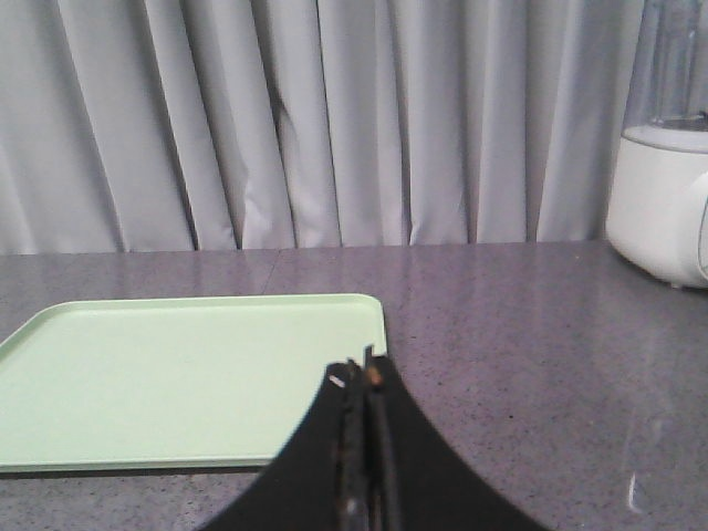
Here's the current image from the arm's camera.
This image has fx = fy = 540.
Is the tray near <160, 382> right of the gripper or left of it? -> left
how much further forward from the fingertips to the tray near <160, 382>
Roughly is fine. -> 31 cm
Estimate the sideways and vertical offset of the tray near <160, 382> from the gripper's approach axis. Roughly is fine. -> 17 cm to the left, 21 cm down
